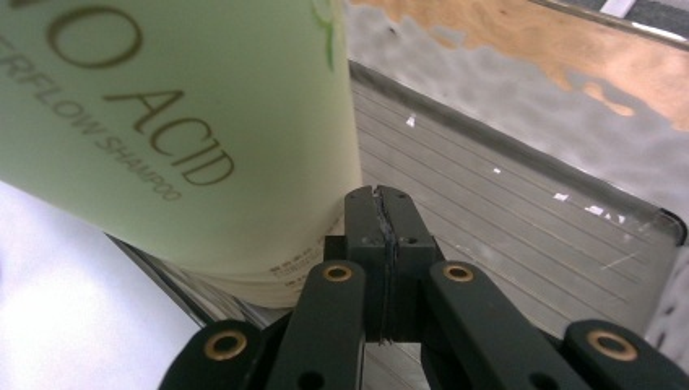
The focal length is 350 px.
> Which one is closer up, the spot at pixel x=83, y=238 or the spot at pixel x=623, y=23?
The spot at pixel x=623, y=23
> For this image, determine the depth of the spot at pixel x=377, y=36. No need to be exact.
19 cm
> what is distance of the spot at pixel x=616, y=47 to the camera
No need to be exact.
12 cm
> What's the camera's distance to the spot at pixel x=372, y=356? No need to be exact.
15 cm
